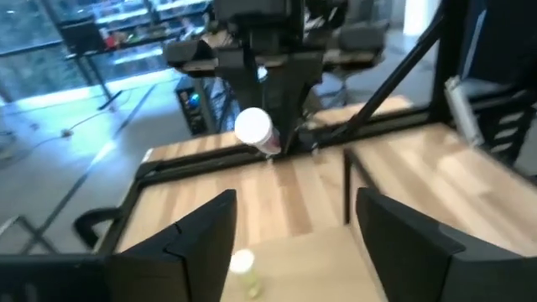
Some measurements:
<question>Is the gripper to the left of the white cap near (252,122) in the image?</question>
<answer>no</answer>
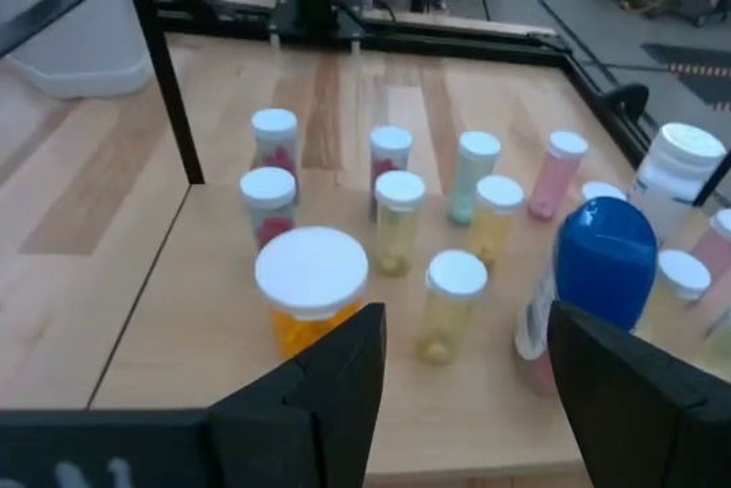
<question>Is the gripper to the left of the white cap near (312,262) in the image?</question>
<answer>no</answer>
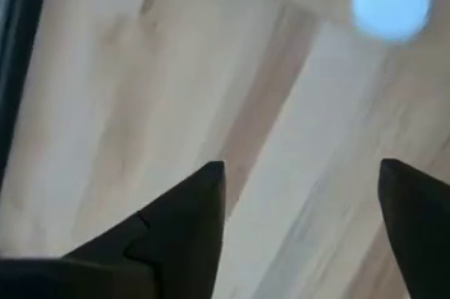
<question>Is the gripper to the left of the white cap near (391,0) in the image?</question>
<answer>yes</answer>
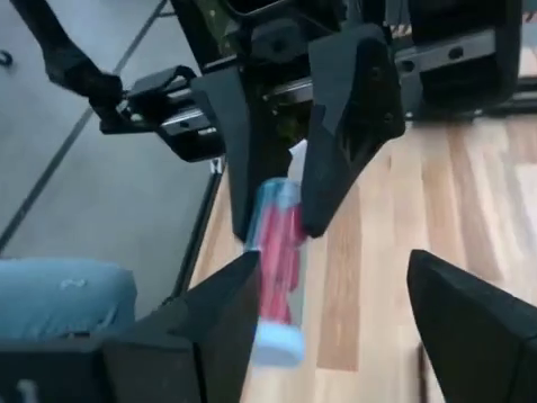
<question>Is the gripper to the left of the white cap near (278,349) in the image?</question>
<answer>no</answer>
